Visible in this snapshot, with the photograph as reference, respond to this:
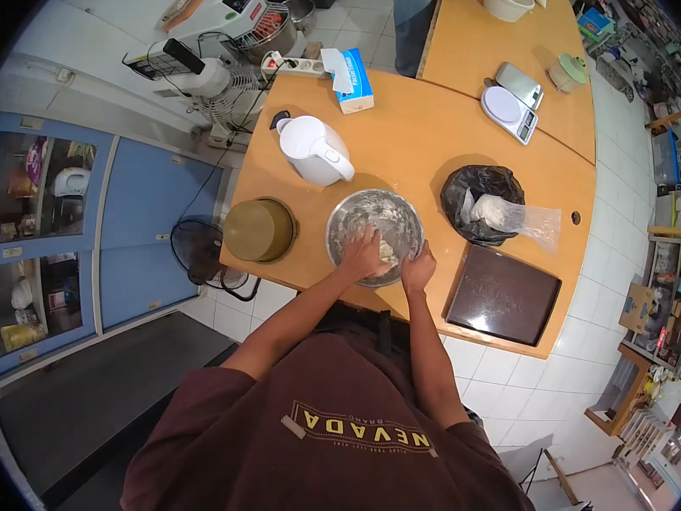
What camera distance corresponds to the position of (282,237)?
0.75m

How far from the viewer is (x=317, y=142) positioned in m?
0.51

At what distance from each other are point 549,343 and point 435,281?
489 mm

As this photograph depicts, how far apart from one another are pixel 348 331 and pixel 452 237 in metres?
0.40

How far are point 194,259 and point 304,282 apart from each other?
0.84 m

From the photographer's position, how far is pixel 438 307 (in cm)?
71.7

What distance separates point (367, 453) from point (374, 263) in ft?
1.41

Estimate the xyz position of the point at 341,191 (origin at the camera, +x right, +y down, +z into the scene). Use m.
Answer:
(0.003, -0.186, 0.750)

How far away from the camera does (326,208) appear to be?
75.2 cm

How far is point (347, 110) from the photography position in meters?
0.67

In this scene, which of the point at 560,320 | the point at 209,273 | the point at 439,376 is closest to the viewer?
the point at 439,376

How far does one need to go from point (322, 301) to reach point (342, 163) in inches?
11.59

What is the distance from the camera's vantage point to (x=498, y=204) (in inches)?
23.92

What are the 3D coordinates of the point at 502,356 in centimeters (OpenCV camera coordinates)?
(101.2, 62.8, 132.5)

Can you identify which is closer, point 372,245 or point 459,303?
point 372,245

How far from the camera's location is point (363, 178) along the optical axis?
723 millimetres

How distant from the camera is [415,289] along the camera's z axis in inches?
22.43

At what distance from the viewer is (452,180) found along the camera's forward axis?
0.62m

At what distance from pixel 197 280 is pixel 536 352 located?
1574 millimetres

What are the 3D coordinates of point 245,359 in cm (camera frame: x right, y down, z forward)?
(-12.9, 13.9, 31.7)

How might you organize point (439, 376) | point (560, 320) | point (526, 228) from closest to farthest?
point (439, 376) < point (526, 228) < point (560, 320)

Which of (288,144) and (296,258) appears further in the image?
(296,258)

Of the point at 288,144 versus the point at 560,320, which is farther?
the point at 560,320
